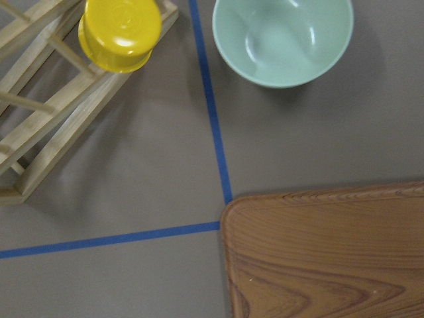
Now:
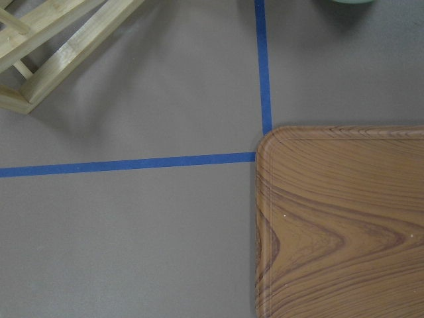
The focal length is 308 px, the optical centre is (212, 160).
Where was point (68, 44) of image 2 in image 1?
[50, 142]
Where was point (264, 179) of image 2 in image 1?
[228, 247]
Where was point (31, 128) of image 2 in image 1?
[27, 216]
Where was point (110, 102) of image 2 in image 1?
[90, 187]
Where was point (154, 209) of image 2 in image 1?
[136, 279]
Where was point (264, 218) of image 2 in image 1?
[233, 283]
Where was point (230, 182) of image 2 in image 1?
[200, 250]
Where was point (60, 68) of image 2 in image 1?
[45, 164]
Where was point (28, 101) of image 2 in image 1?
[21, 194]
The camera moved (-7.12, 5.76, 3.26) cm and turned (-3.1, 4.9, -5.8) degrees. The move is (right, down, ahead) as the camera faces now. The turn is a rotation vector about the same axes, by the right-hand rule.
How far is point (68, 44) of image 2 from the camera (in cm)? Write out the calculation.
Match in image 1: (50, 142)
Lens distortion: small
Without the rotation = (50, 142) rotated by (3.1, -4.9, 5.8) degrees = (17, 105)
Shift in y = 105 - 44 = 61 px
Pixels from centre = 105 - 160 = -55 px
Depth = (focal length * move down - pixels from centre * move ahead) / shift = (308 * 5.76 - (-55) * 3.26) / 61 = (1774.08 - (-179.3)) / 61 = 1953.38 / 61 = 32.0 cm
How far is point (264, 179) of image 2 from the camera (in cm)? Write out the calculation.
Match in image 1: (228, 247)
Lens distortion: small
Without the rotation = (228, 247) rotated by (3.1, -4.9, 5.8) degrees = (194, 229)
Shift in x = 194 - 264 = -70 px
Pixels from centre = 194 - 212 = -18 px
Depth = (focal length * move right - pixels from centre * move ahead) / shift = (308 * (-7.12) - (-18) * 3.26) / (-70) = (-2192.96 - (-58.68)) / (-70) = -2134.28 / (-70) = 30.5 cm
